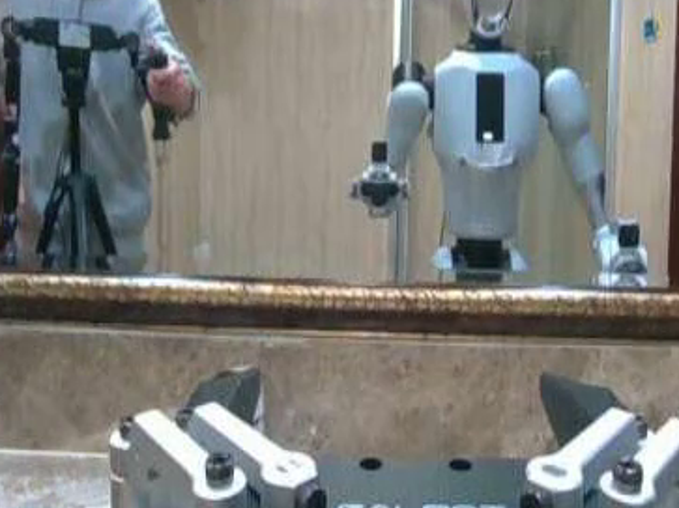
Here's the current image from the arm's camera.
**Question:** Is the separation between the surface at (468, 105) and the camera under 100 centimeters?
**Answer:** yes

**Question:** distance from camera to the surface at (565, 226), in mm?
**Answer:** Roughly 1315 millimeters from the viewpoint.

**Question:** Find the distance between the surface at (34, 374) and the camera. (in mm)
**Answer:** It's roughly 492 millimeters from the lens.

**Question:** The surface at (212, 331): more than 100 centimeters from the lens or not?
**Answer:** no

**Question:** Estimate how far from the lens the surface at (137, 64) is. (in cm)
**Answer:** I'd say 88.6 centimeters.

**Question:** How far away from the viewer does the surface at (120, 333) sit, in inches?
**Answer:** Depth: 19.2 inches.

